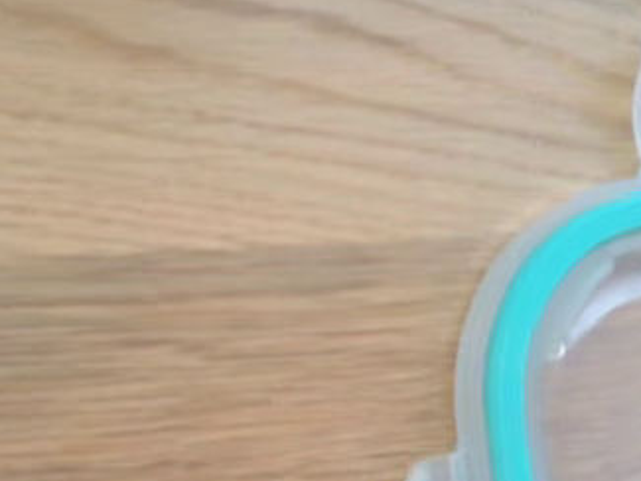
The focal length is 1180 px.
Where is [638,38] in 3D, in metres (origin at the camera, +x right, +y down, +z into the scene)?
(0.056, -0.036, 0.213)

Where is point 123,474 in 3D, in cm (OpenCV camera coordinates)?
(-2.9, 3.4, 17.0)

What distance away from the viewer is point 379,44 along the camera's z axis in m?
0.195

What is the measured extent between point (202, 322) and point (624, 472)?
77mm

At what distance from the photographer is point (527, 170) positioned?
0.662 feet

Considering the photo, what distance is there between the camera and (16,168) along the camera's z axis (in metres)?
0.171

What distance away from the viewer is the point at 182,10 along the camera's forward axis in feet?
0.603

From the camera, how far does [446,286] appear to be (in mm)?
193

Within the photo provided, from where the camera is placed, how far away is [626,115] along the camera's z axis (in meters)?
0.210

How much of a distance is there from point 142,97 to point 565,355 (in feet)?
0.268

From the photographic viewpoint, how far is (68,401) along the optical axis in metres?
0.169

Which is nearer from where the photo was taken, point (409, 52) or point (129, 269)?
point (129, 269)

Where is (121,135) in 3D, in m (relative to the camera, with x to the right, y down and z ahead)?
(-0.030, -0.016, 0.178)

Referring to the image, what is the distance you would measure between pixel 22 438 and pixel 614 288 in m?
0.102

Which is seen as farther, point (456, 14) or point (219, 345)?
point (456, 14)

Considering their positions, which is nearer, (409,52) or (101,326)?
(101,326)

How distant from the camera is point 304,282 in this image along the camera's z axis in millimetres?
185

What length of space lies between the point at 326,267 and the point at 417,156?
0.025 metres

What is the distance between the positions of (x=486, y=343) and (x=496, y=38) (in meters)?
0.052

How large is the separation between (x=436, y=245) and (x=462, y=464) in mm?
36

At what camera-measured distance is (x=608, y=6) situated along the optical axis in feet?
0.694
